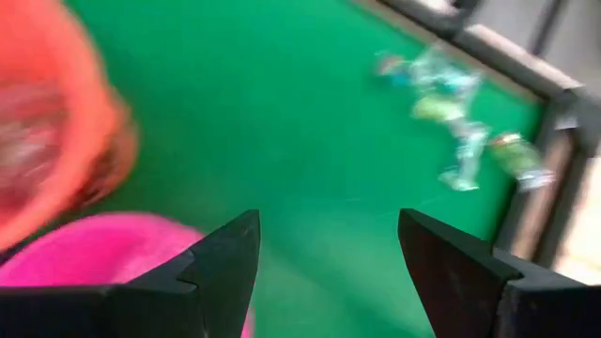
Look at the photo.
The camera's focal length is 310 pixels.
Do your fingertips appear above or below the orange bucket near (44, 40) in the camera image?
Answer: Below
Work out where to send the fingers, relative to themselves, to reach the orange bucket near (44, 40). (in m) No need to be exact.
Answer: Left: 0.16 m, up: 0.06 m, forward: 0.09 m
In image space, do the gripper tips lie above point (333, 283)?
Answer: Yes
